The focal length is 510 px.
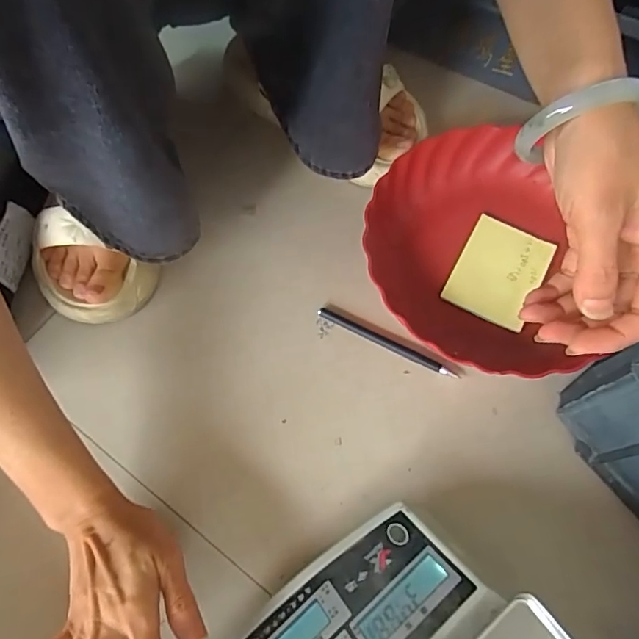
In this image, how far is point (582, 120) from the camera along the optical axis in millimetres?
252

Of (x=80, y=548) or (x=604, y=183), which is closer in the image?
(x=604, y=183)

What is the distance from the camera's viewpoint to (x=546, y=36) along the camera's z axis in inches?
11.00

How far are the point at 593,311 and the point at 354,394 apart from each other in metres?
0.225

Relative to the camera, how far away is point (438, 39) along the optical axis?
560 millimetres

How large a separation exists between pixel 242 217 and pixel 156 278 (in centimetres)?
10.6

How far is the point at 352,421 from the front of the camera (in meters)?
0.435

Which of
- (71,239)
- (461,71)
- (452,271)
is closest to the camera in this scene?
(71,239)

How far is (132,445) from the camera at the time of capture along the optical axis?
1.413 ft

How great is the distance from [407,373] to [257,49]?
0.334 meters

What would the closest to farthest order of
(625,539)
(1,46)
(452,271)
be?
(1,46) < (625,539) < (452,271)

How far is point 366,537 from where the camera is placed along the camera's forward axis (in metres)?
0.363

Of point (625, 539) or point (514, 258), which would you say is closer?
point (625, 539)

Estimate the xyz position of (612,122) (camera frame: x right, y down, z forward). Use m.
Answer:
(0.142, -0.095, 0.244)

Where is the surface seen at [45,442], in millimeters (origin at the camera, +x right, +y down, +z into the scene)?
(-181, 81, 334)

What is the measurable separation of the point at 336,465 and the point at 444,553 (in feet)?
0.389

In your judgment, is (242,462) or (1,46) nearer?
(1,46)

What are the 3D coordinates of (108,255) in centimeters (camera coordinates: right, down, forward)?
(-19.1, -5.8, 45.7)

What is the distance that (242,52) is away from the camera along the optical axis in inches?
22.37

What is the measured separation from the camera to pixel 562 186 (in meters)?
0.256

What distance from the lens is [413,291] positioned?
45.6 cm

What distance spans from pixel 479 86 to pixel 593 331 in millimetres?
417

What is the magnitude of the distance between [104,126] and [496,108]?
0.476 metres
